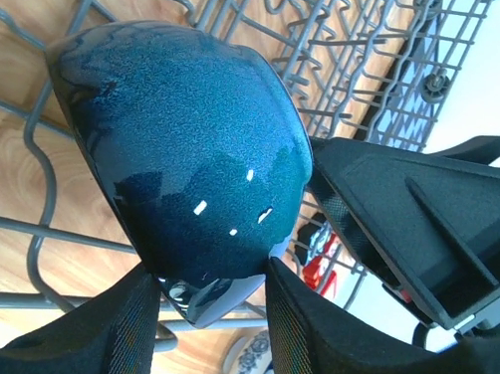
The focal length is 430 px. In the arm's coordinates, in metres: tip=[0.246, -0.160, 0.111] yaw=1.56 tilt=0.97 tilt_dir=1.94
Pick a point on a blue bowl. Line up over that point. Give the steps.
Blue bowl: at (174, 98)
Where the gripper would land: (35, 177)
Gap right in the picture ~ -0.009 m (as if seen from straight overhead; perspective puts the point's pixel right of the landing spot)
Gap up in the picture ~ 0.060 m
Picture right, in the arm's axes = (cos(yaw), sin(yaw)) = (cos(1.56), sin(1.56)) = (0.011, 1.000)
Picture up, in the arm's axes = (-sin(yaw), cos(yaw)) = (-1.000, 0.011)
Move = gap right * picture right + gap up * picture up = -0.009 * (0.011, 1.000) + 0.060 * (-1.000, 0.011) = (-0.060, -0.008) m
Target = tip + move = (0.246, -0.160) + (-0.060, -0.008) = (0.186, -0.168) m
Distance to move = sqrt((-0.060)**2 + (-0.008)**2) = 0.061 m
Lined up to begin with (within 0.02 m)? 0.061 >= 0.02, so no
